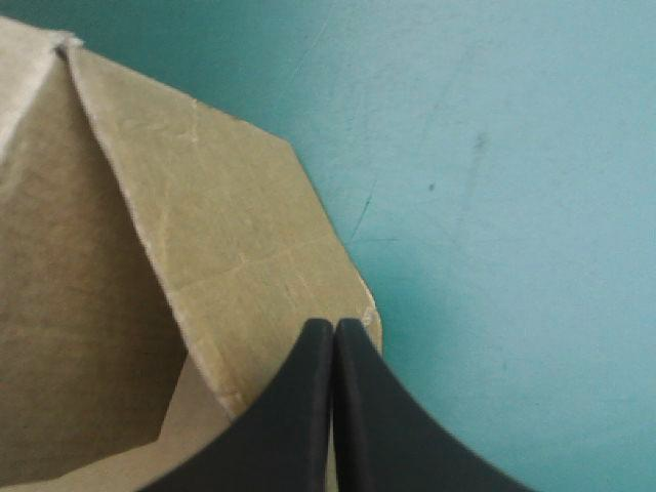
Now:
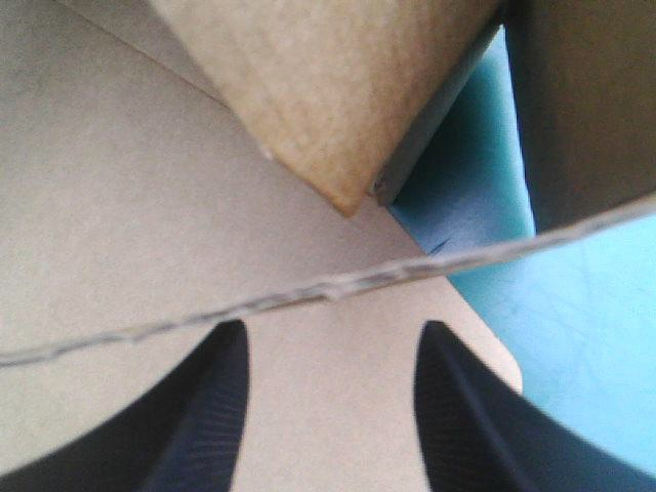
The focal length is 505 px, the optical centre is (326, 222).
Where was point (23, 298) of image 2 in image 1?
out of view
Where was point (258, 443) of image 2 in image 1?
out of view
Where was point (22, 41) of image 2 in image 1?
out of view
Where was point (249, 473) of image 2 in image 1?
out of view
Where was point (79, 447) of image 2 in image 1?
on the gripper
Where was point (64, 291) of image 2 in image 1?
out of view
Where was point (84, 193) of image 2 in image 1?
out of view
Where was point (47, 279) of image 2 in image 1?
out of view
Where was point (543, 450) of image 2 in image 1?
on the gripper
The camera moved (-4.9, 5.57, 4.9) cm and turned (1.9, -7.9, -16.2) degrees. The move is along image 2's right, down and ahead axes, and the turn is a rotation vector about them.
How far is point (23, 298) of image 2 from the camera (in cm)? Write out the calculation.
In image 1: out of view, so can't triangulate
Depth ≈ 27.8 cm
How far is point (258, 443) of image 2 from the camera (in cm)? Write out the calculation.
In image 1: out of view, so can't triangulate
Depth ≈ 24.1 cm
